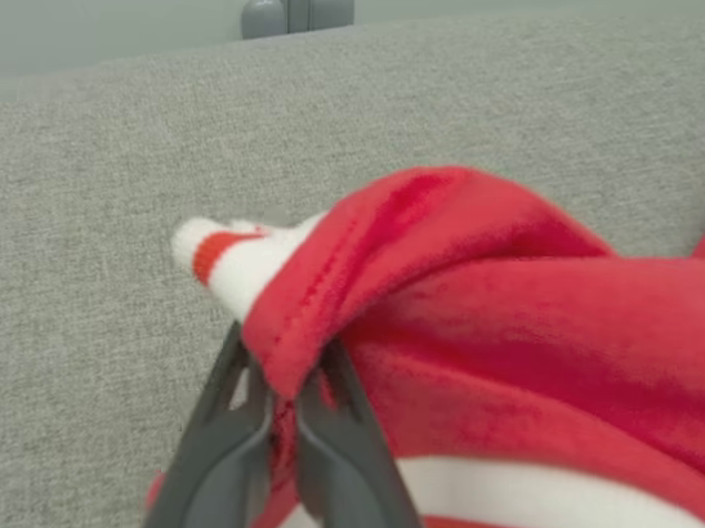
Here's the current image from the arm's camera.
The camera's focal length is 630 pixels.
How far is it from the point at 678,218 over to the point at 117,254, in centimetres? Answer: 16.3 centimetres
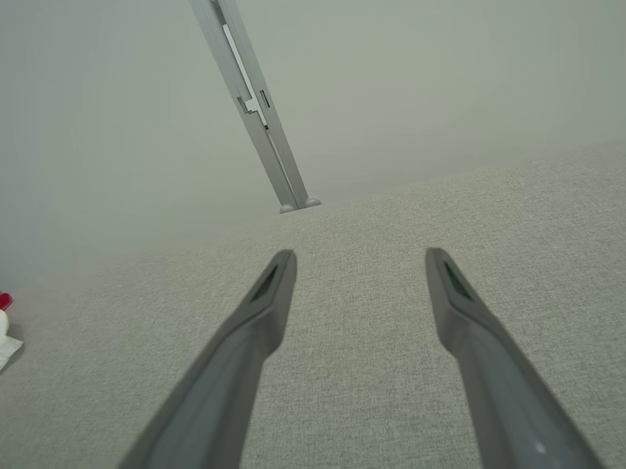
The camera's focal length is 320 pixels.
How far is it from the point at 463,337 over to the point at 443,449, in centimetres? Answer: 12.4 centimetres
